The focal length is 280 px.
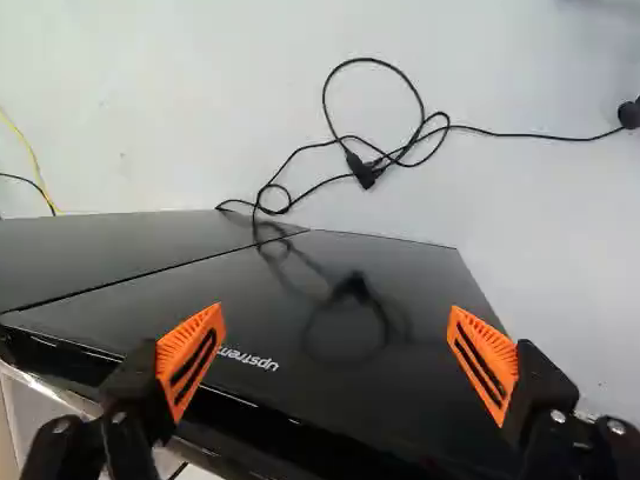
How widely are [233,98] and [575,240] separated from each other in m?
1.18

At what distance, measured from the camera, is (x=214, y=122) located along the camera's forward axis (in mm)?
1078

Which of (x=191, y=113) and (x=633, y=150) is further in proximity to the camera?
(x=191, y=113)

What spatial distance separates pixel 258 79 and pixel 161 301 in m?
0.93

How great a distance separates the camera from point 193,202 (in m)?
1.17

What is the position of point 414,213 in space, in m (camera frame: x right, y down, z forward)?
(0.299, -0.083, 0.880)

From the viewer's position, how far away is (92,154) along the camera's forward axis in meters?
1.32

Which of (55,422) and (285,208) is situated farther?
(285,208)

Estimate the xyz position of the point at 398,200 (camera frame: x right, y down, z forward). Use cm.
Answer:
(25.0, -12.5, 89.2)

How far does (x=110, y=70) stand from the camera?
1.22m

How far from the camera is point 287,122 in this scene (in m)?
0.98

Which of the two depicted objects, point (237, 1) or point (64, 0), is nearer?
point (237, 1)

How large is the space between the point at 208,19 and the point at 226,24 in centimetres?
7.8

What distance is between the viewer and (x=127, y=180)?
4.167 ft

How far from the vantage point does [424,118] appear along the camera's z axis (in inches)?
32.81

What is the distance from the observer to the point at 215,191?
1119mm

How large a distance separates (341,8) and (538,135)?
26.94 inches
